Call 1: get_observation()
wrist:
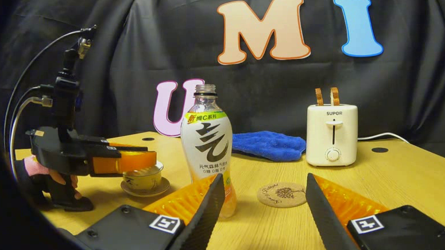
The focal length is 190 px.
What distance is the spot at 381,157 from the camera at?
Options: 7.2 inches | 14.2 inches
14.2 inches
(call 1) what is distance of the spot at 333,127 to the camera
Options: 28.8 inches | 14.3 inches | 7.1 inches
14.3 inches
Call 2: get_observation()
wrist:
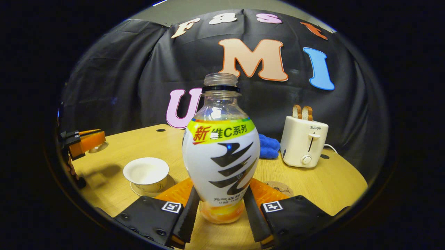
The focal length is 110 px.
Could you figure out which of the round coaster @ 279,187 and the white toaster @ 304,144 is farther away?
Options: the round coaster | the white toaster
the white toaster
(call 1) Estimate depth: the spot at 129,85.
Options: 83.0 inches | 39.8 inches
39.8 inches
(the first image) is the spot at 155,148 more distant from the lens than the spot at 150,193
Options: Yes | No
Yes
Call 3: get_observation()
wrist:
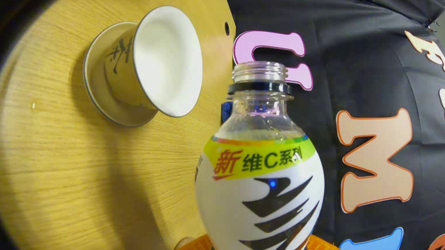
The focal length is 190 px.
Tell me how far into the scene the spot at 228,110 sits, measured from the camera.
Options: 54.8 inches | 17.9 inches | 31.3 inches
17.9 inches
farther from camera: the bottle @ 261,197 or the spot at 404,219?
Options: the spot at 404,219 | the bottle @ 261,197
the spot at 404,219
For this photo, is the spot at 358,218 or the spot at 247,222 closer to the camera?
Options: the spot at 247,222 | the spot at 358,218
the spot at 247,222
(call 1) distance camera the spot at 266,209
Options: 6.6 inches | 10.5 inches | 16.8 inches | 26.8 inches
10.5 inches
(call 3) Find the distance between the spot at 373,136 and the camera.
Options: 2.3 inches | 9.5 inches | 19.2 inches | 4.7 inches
19.2 inches
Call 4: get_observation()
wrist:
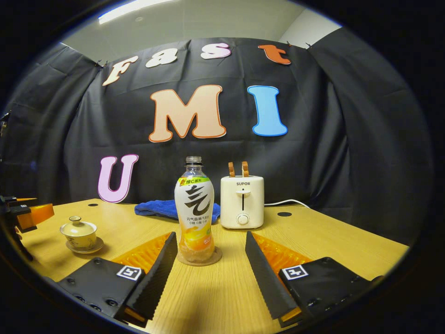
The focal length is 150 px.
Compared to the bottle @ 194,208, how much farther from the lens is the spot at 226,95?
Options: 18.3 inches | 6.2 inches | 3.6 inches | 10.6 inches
18.3 inches
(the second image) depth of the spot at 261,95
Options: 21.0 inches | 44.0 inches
21.0 inches
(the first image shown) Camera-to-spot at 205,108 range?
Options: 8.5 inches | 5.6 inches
8.5 inches
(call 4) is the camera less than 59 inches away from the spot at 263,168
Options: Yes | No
Yes
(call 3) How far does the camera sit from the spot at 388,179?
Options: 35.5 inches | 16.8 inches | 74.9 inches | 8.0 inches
16.8 inches
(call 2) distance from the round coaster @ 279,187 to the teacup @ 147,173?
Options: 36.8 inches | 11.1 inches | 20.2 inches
11.1 inches
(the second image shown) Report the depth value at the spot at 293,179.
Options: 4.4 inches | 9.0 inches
9.0 inches
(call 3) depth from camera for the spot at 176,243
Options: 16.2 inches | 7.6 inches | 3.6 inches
7.6 inches
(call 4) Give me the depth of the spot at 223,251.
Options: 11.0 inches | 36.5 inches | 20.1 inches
11.0 inches
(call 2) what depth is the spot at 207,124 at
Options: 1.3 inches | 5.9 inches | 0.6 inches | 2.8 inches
2.8 inches
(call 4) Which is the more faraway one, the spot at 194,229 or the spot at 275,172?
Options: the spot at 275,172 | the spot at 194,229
the spot at 275,172
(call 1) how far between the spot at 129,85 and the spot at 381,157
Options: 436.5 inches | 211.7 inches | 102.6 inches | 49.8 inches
49.8 inches
